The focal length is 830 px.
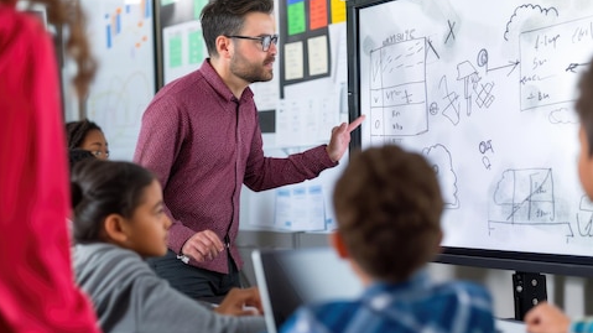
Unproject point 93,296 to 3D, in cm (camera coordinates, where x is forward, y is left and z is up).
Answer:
(154, 37, -24)

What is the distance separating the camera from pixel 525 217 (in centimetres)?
206

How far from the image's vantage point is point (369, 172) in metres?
1.09

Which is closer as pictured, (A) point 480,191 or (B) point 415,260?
(B) point 415,260

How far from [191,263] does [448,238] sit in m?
0.85

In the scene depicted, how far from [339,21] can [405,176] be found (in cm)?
194

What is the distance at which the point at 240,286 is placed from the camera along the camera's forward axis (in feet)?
9.60

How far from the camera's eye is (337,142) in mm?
2630

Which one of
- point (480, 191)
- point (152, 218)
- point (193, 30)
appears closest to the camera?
point (152, 218)

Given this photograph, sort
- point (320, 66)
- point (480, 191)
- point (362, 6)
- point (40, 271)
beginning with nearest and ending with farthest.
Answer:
point (40, 271) < point (480, 191) < point (362, 6) < point (320, 66)

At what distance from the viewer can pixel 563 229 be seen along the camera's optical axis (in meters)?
1.96

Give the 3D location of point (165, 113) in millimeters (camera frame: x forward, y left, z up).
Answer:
(2640, 414, 168)

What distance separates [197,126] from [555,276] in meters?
1.18

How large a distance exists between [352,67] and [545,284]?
918mm

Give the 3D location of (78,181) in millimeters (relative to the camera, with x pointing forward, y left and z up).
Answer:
(1750, 456, -31)

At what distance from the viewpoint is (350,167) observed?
44.4 inches

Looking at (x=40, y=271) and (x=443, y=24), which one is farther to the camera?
(x=443, y=24)

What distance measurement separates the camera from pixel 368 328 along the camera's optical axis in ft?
3.33

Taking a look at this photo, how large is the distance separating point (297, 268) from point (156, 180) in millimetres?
420

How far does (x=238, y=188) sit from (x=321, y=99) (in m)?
0.51

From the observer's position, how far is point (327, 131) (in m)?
3.05

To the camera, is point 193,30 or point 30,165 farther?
point 193,30

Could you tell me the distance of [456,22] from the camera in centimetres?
224
